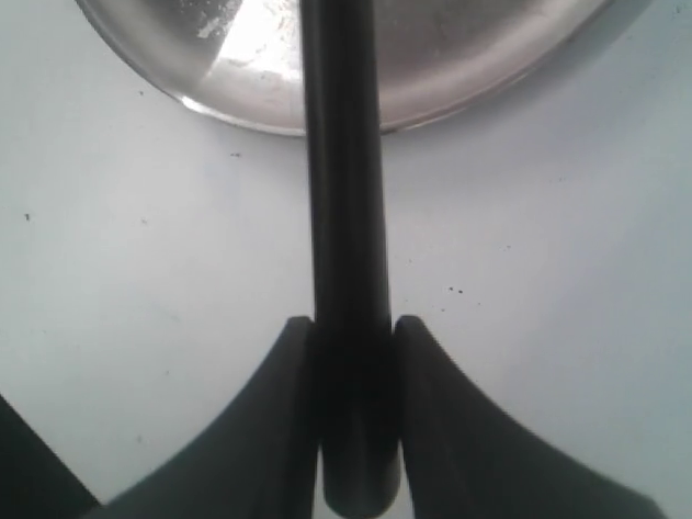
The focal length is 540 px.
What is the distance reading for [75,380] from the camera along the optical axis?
10.11 inches

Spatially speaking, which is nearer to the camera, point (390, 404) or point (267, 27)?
point (390, 404)

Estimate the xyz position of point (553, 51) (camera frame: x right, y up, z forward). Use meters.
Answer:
(0.079, 0.080, 0.206)

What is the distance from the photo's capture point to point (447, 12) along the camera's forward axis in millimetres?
208

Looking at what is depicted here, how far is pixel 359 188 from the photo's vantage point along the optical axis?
105 millimetres

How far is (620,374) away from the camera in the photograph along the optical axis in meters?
0.204

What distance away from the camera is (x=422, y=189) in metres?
0.218

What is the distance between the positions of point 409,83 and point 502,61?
0.120 feet

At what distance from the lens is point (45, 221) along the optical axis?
0.845 ft

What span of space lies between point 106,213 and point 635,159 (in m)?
0.223

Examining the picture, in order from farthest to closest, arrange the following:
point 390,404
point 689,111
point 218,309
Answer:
point 218,309 → point 689,111 → point 390,404

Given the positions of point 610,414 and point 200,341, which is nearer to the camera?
point 610,414

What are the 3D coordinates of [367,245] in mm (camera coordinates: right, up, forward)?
(4, 3, 106)

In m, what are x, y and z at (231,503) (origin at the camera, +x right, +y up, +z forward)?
(-0.013, -0.027, 0.061)

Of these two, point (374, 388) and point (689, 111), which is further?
point (689, 111)

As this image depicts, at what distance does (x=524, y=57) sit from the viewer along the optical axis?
0.681ft

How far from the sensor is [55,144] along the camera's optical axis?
25.5 centimetres

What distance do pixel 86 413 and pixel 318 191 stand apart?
0.678 feet

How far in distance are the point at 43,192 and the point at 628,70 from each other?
10.17 inches

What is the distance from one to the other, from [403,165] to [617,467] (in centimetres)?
13.9

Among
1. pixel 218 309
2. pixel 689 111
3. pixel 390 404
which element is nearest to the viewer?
pixel 390 404

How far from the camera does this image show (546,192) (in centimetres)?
20.8

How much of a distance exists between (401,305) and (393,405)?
0.137 metres
